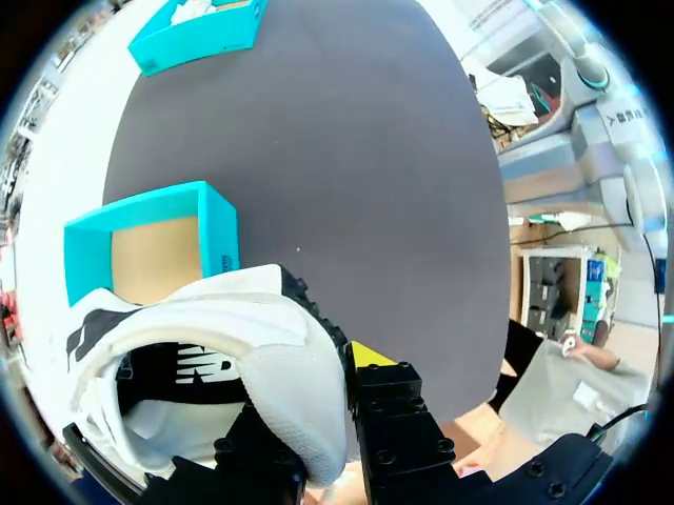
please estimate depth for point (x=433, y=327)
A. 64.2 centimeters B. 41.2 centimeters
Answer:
B
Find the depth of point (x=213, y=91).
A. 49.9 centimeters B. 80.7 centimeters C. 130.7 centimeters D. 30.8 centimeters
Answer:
D
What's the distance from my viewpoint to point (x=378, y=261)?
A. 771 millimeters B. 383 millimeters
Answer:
B
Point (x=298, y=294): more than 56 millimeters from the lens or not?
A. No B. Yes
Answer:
B
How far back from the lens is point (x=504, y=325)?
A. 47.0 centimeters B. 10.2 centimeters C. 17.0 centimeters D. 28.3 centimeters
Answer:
A
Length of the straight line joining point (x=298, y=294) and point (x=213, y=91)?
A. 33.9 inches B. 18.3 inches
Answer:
B
